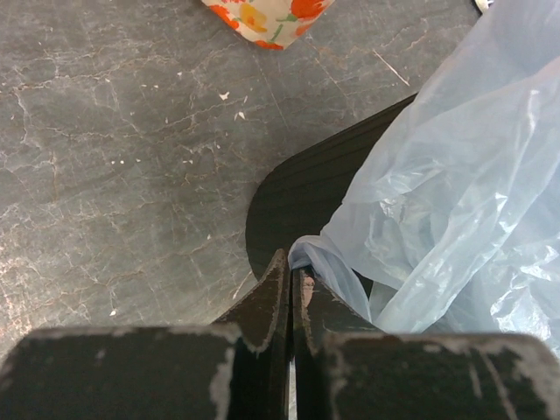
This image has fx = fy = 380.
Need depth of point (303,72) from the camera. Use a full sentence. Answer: The camera's distance to point (303,72) comes out to 16.6in.
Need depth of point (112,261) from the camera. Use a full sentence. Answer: The camera's distance to point (112,261) comes out to 13.1in.
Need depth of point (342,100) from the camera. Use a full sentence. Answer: The camera's distance to point (342,100) comes out to 17.4in.
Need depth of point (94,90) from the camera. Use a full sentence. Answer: The camera's distance to point (94,90) comes out to 13.1in.
